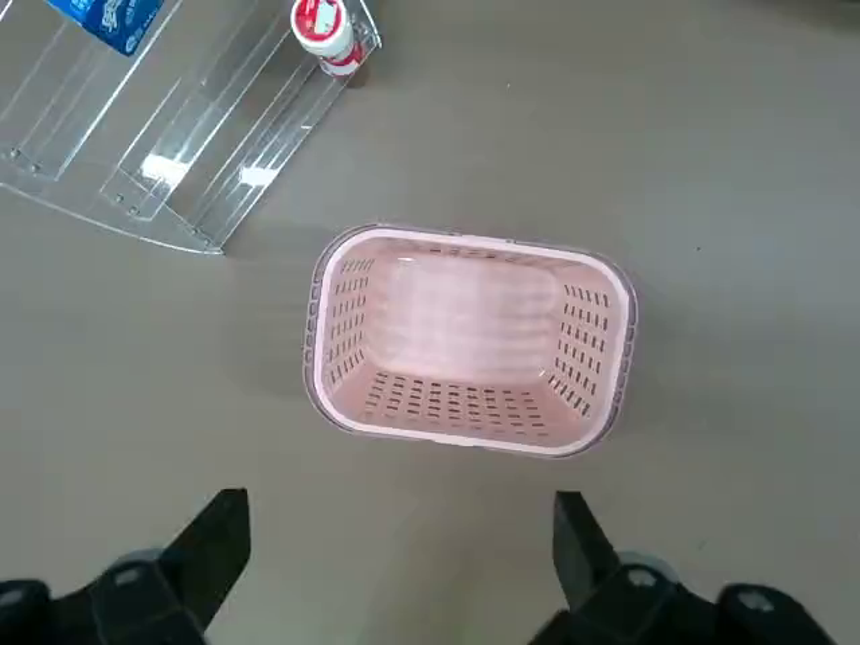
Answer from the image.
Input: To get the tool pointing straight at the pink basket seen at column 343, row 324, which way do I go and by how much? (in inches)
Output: left by 3.6 inches, then up by 0.3 inches
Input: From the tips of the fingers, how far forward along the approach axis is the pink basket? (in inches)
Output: roughly 15.4 inches
